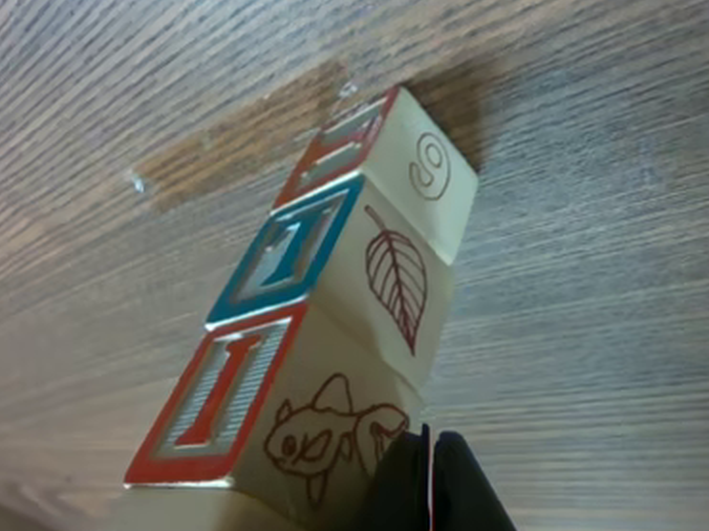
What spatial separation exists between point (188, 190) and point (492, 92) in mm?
101

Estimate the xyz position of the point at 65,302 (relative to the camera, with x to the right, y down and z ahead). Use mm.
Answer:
(-121, 15, 280)

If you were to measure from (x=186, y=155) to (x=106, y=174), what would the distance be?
0.036 m

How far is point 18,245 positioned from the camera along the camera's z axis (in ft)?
0.834

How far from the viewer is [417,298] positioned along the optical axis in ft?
0.383

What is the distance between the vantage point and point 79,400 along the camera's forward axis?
376 mm

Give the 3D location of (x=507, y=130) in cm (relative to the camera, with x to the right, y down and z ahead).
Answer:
(3.4, -3.0, 13.4)

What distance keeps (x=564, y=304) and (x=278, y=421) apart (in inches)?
4.32

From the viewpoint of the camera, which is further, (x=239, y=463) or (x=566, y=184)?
(x=566, y=184)

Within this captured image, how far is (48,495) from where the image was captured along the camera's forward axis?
0.628 m

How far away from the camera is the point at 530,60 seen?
119mm

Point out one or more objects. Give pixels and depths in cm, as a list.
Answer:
- tower (325,335): 9.9 cm

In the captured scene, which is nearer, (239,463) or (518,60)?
(239,463)

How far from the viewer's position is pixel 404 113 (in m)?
0.130

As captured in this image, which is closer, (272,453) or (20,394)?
(272,453)

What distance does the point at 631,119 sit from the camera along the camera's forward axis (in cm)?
12.1

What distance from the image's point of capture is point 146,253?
0.743 feet

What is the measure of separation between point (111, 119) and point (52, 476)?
0.470 meters
